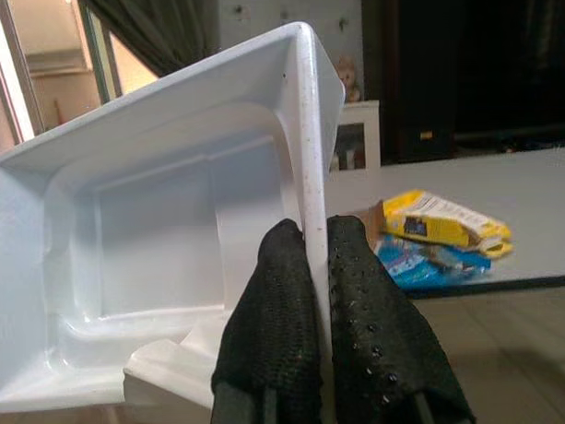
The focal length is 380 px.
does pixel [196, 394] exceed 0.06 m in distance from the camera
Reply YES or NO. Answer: YES
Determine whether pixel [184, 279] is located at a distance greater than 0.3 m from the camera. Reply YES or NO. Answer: NO
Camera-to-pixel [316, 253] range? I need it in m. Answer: 0.076 m
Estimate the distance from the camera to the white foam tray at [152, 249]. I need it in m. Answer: 0.186 m
